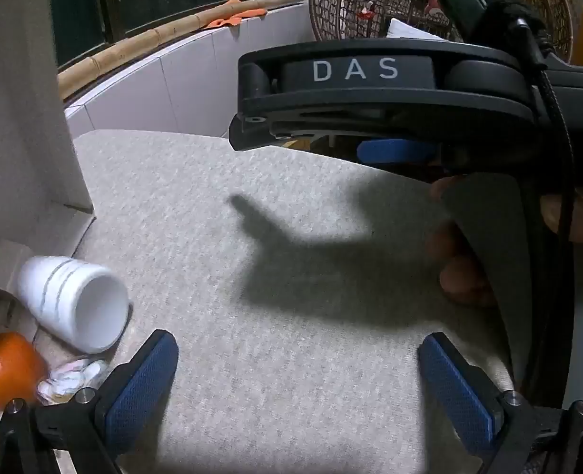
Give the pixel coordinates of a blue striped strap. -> Not in the image
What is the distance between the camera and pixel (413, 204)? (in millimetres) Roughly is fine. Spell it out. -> One hundred sixty-nine millimetres
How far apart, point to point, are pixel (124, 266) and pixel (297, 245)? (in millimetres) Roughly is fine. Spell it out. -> Ninety-five millimetres
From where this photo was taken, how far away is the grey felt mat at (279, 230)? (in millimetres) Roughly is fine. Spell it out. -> One hundred fifty-five millimetres
